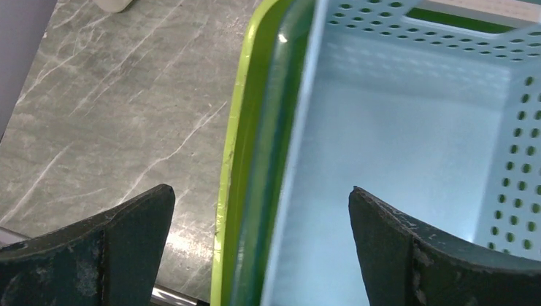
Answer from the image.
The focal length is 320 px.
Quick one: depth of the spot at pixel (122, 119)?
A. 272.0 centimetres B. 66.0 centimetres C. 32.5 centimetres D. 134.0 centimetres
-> C
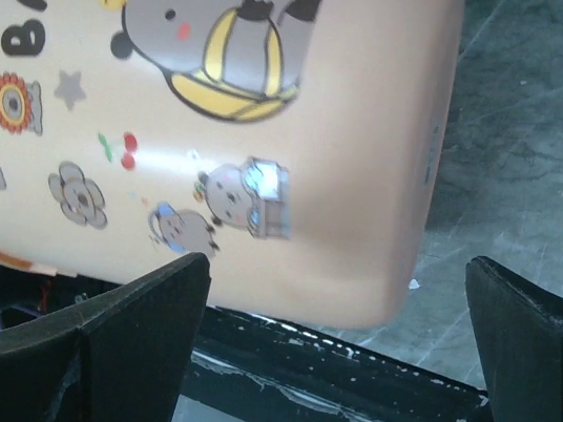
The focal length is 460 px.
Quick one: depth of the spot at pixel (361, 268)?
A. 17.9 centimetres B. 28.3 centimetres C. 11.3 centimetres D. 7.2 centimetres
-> A
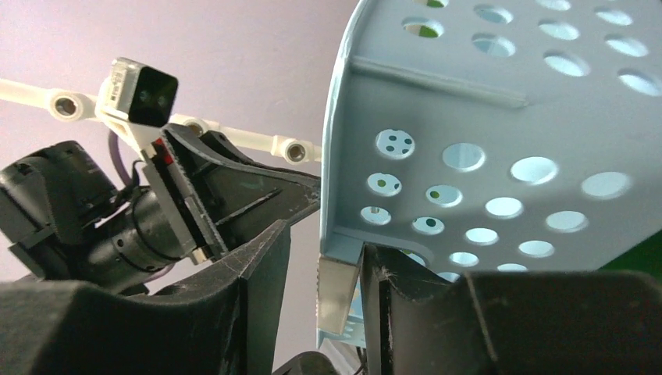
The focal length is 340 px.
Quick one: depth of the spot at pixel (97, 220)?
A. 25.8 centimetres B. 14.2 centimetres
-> A
